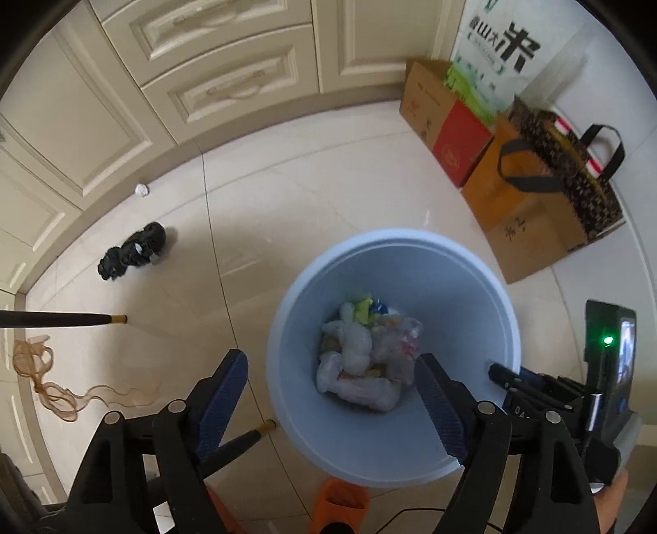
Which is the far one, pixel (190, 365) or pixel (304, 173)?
pixel (304, 173)
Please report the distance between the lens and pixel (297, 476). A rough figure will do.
44 cm
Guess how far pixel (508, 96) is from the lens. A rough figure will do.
31 cm
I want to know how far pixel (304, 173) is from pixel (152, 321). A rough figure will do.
53 cm
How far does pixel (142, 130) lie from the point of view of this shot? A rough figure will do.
43 cm
